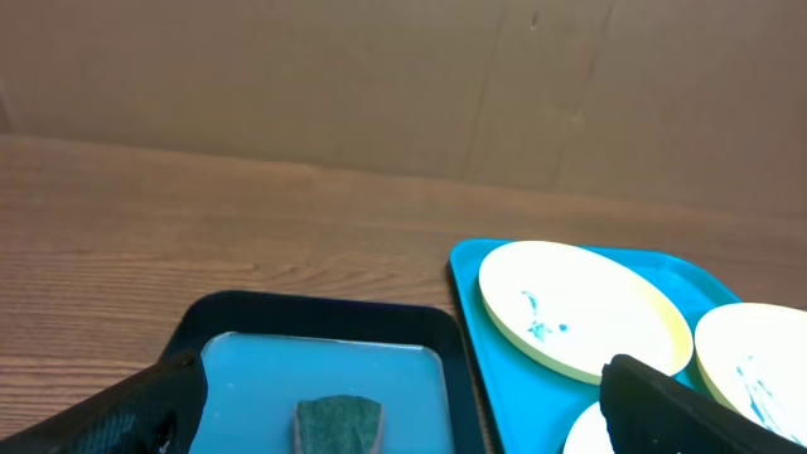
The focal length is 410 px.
With a reach of 800 mm from the fingertips, would the gripper be able to touch the back plate seen at x=580, y=309 without moving the arm? Return a boolean. True
For reaching the dark green sponge seen at x=337, y=423, does the back plate seen at x=580, y=309 go up or down in the picture? Down.
With fingertips that can travel 400 mm in a straight line, would the gripper manage to reach the tray seen at x=473, y=314? Return a boolean. True
